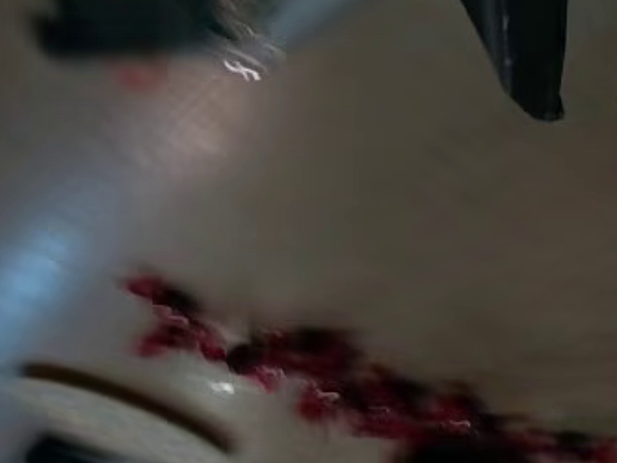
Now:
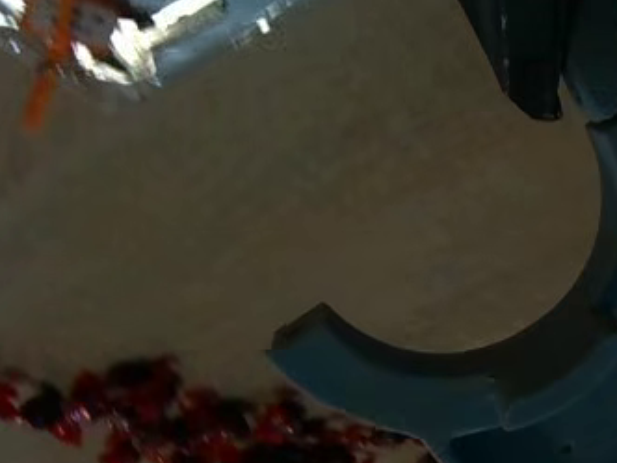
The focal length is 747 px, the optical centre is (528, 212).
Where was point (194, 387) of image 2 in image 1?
[376, 362]
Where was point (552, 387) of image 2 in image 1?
moved
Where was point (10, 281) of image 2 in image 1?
[198, 235]
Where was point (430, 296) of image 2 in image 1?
[611, 321]
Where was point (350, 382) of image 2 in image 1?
on the gripper
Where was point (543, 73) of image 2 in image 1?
on the gripper
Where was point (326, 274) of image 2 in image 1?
[490, 278]
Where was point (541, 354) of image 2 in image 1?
on the gripper
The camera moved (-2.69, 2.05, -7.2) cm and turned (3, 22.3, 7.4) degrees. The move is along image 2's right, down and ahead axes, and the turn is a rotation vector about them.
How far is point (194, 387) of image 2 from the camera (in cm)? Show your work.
In image 1: (376, 362)
Lens distortion: small
Without the rotation = (376, 362) rotated by (-3, -22.3, -7.4) degrees = (53, 477)
Disparity in x = 53 - 194 = -141 px
Pixels from centre = 53 - 528 = -475 px
Depth = (focal length · move right - pixels from centre · move ahead) / disparity = (747 · (-2.69) - (-475) · (-7.2)) / (-141) = (-2009.43 - 3420) / (-141) = -5429.43 / (-141) = 38.5 cm
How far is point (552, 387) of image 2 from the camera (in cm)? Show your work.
In image 1: it moved, so can't triangulate
Depth by eye ≈ 10.0 cm
